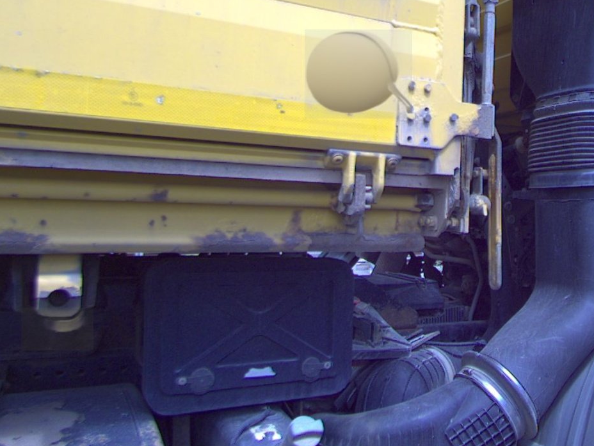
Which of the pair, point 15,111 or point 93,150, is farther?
point 93,150

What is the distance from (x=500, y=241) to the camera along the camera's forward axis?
1981 mm

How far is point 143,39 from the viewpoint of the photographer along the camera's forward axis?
1354 millimetres

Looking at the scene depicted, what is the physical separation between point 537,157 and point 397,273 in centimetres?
176

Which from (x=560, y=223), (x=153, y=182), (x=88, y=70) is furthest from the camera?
(x=560, y=223)

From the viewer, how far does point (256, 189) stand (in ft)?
3.72

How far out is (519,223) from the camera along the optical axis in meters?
1.80

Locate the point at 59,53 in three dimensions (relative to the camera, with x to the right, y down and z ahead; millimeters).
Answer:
(-434, -307, 1286)

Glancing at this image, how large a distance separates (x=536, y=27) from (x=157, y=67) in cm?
114

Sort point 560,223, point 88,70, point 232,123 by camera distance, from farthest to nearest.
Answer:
point 560,223 > point 232,123 > point 88,70

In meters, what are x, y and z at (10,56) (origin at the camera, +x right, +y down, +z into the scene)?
(-0.50, -0.29, 1.24)

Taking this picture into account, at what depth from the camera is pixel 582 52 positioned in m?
1.53

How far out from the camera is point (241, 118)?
1435mm

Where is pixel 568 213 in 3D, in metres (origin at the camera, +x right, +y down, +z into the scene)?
(0.73, -0.02, 1.60)

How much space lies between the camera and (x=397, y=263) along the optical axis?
10.6ft

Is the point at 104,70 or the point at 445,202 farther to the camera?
the point at 445,202

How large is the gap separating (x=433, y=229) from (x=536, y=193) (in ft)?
3.58

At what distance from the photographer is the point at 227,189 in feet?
3.68

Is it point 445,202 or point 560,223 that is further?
point 445,202

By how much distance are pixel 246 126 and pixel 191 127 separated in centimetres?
12

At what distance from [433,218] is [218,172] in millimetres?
1659

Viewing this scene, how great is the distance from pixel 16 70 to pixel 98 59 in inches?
5.6

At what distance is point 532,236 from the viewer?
167cm
